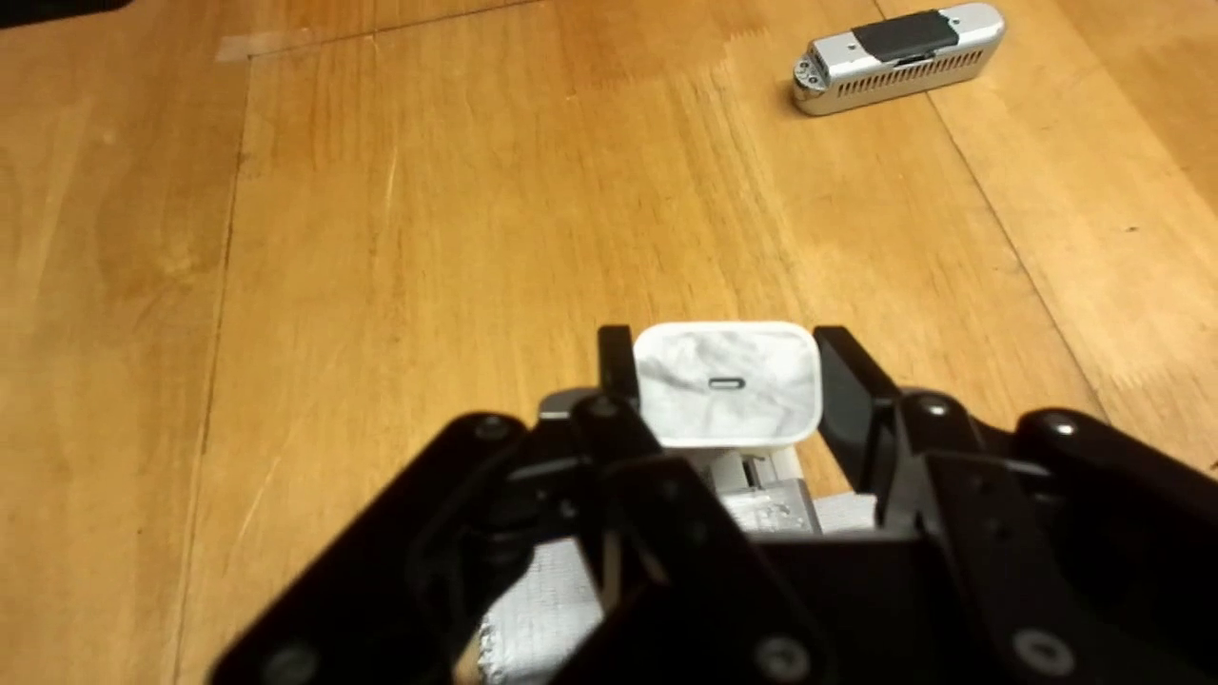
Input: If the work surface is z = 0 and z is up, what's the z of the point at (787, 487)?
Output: approx. 0.028 m
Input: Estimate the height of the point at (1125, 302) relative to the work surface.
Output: approx. 0.000 m
